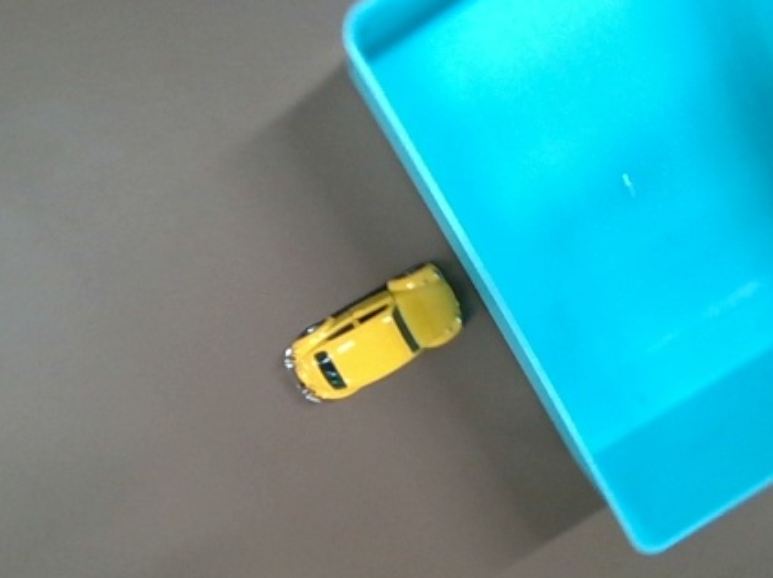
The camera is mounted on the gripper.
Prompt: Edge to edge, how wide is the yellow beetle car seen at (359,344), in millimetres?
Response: About 48 millimetres.

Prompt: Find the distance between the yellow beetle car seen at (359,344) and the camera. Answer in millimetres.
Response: About 406 millimetres.

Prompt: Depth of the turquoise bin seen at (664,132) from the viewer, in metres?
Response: About 0.427 metres.

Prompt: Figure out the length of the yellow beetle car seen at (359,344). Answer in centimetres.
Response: About 10.7 centimetres.

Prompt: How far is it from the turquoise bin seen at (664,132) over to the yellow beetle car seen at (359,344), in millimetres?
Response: About 226 millimetres.

